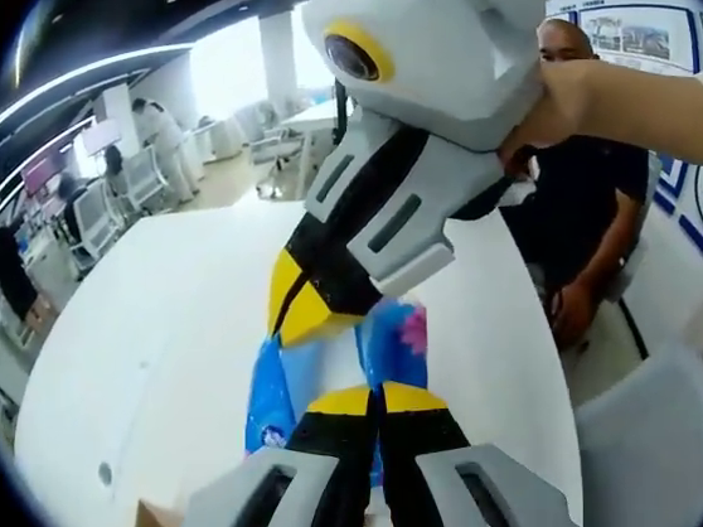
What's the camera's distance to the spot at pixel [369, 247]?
around 10 cm

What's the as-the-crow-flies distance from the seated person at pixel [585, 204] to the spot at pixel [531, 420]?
around 73 cm

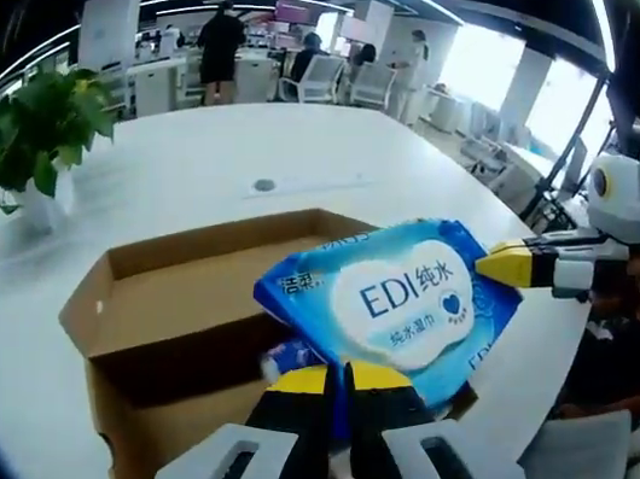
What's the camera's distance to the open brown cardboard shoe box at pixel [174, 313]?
around 19 cm

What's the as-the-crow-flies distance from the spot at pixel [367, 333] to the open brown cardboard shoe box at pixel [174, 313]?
around 17 cm

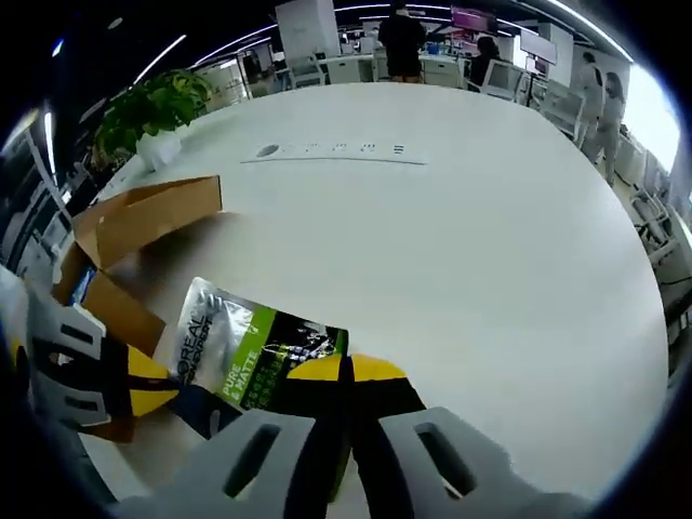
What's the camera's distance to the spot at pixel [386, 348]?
around 13 cm

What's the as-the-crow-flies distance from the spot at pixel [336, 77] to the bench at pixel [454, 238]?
around 297 cm

